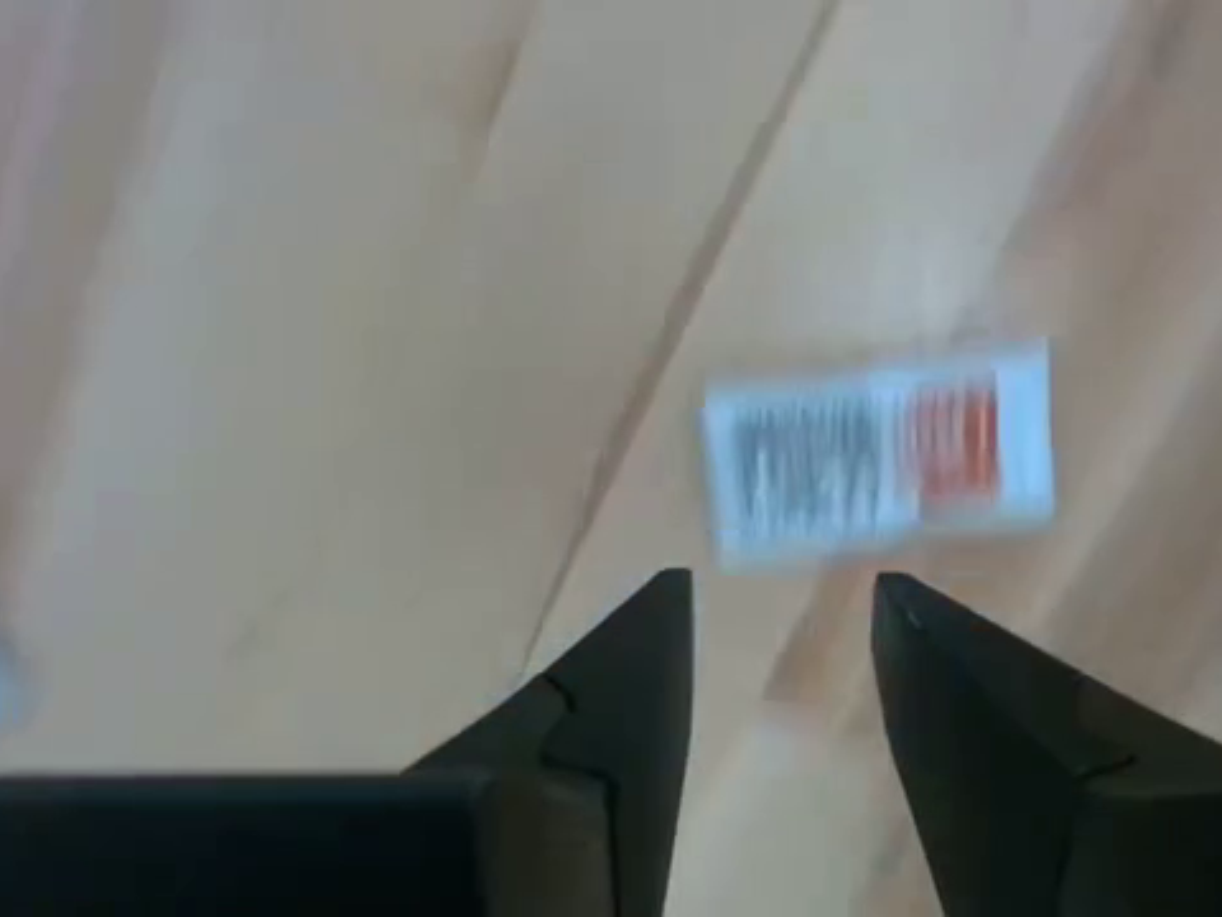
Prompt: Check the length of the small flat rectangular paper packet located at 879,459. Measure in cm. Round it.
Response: Around 6 centimeters, longest side.

